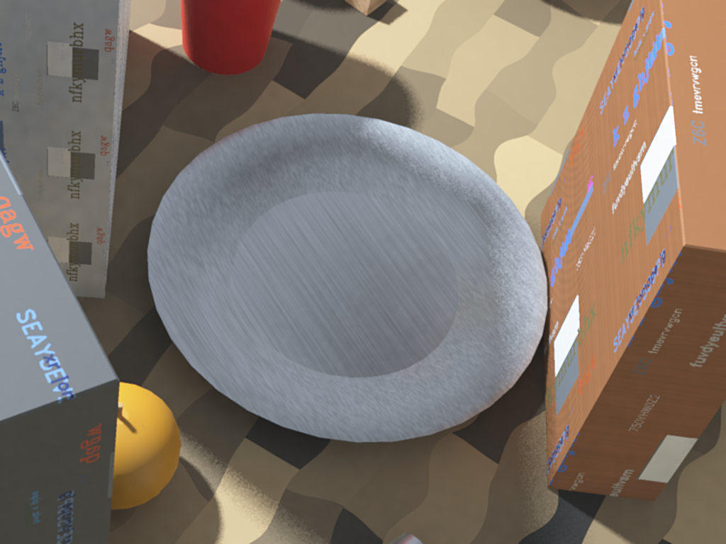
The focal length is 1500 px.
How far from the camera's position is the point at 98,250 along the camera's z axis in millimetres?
758

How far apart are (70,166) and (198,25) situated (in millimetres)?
196

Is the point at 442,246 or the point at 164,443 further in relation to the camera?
the point at 442,246

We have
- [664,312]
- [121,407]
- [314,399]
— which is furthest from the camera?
[314,399]

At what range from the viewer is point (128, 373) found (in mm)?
768

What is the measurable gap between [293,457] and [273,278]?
0.354 feet

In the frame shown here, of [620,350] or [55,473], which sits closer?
[55,473]

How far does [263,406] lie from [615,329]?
0.598 ft

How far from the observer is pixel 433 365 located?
0.795 meters

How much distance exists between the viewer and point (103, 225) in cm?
74.1

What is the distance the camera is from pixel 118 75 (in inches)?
28.25

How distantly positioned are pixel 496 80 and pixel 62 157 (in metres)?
0.334

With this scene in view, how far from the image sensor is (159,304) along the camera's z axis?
0.774 m

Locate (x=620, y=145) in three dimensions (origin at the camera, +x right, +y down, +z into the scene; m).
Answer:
(0.124, -0.061, 0.723)

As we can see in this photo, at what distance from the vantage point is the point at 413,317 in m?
0.814

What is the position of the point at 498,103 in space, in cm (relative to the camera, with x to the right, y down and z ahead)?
(8.4, -10.5, 92.6)

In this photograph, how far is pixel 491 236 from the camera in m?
0.845
